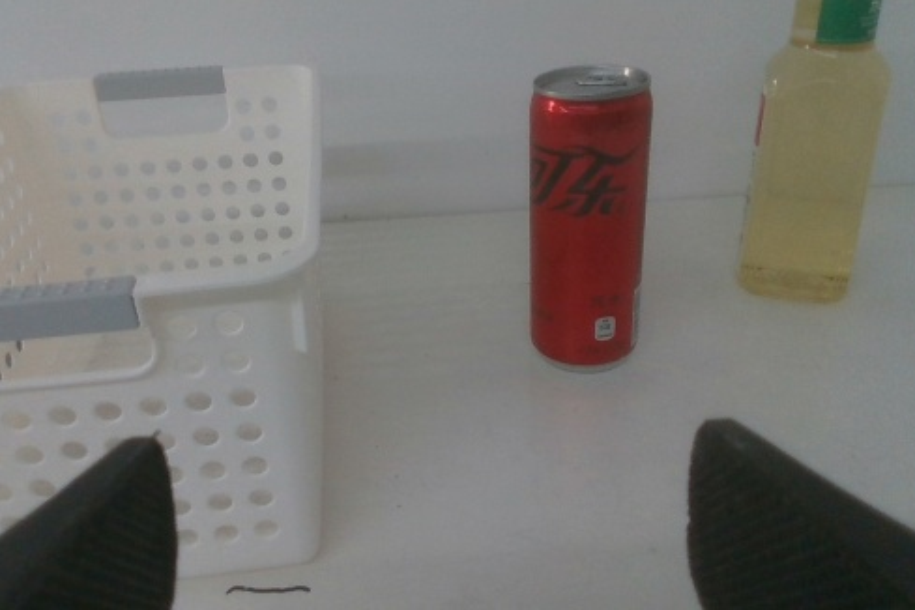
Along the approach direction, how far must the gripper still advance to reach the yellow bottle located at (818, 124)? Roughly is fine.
0.34 m
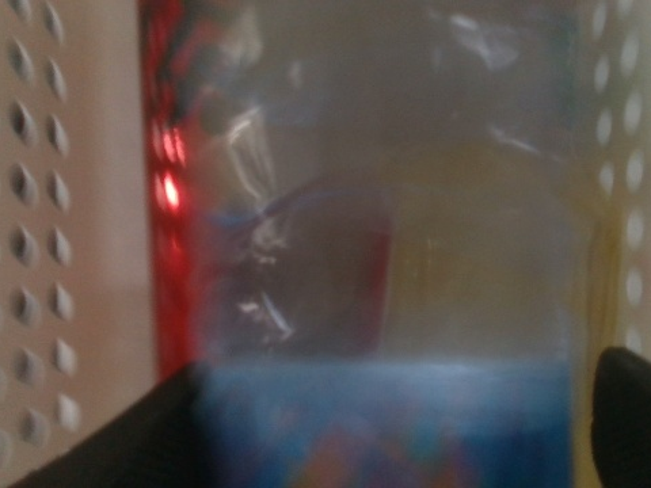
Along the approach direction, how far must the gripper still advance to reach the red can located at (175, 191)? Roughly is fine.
0.12 m
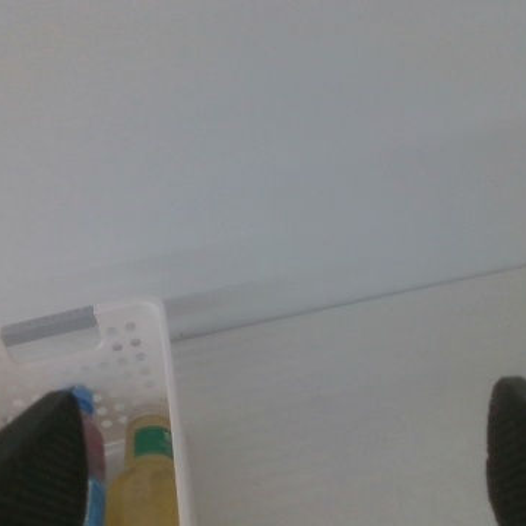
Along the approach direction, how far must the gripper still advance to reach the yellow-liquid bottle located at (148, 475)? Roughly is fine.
0.32 m
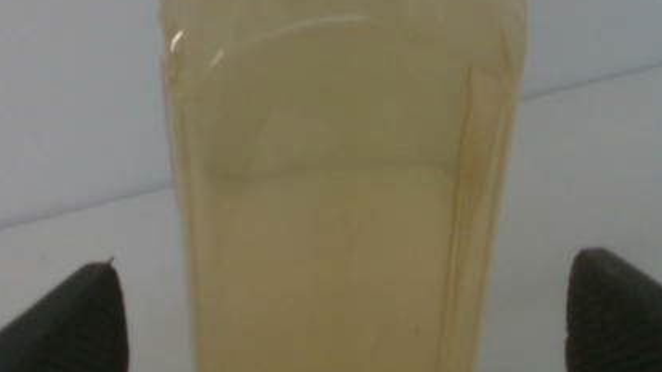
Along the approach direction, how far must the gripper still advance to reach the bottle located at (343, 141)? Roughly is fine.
0.21 m
